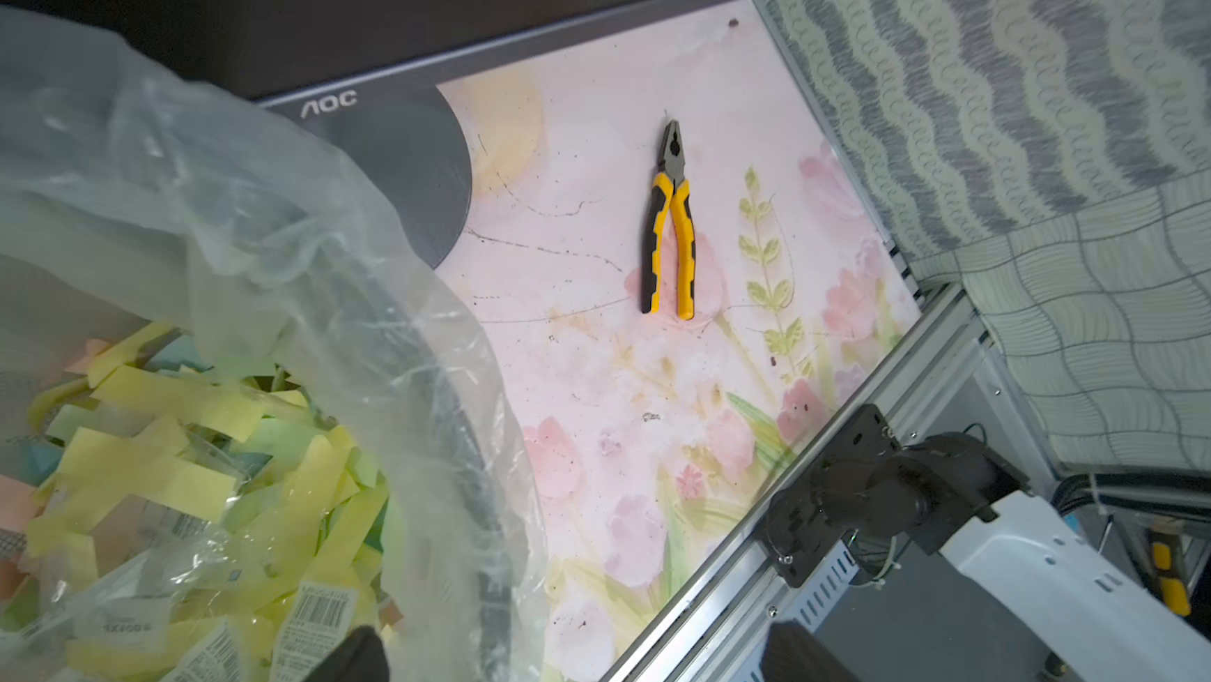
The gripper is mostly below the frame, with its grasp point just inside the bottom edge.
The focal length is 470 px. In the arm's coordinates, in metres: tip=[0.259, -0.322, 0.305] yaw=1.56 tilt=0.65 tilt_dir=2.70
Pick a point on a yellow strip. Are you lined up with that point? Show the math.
Yellow strip: pixel (211, 406)
Going straight down, the gripper lands at: (544, 604)
Offset right in the picture ≈ -0.129 m
Offset up in the picture ≈ 0.056 m
Picture right, in the arm's axes = (cos(yaw), sin(yaw)) = (cos(1.56), sin(1.56)) = (0.011, 1.000)
Picture up, in the arm's axes = (-sin(yaw), cos(yaw)) = (-1.000, 0.011)
Move = offset right × picture right + offset up × picture up = -0.129 × (0.011, 1.000) + 0.056 × (-1.000, 0.011) = (-0.057, -0.128) m
Goal = tip + move = (0.259, -0.322) + (-0.057, -0.128) = (0.202, -0.450) m
Length of the move = √((-0.057)² + (-0.128)²) = 0.140 m
Lined up (within 0.02 m)? 0.140 ≥ 0.02, so no
